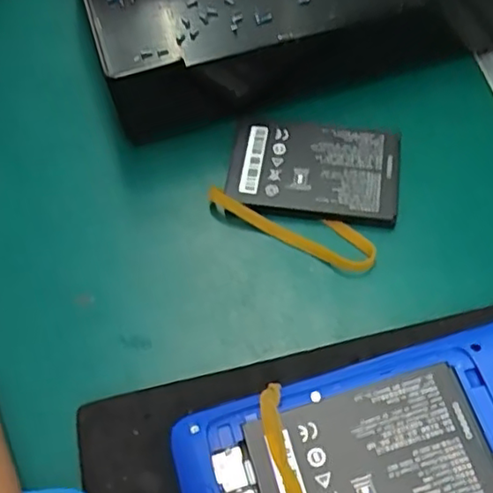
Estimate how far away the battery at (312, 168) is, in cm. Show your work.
Edge pixels: (230, 160), (399, 180)
Physical size ≈ 9.1 cm
Apparent size = sqrt((399 - 230)^2 + (180 - 160)^2) = 170 px
Focal length ≈ 640 px
Distance from the camera = focal length * physical size / apparent size = 640 * 9.1 / 170 = 34.3 cm
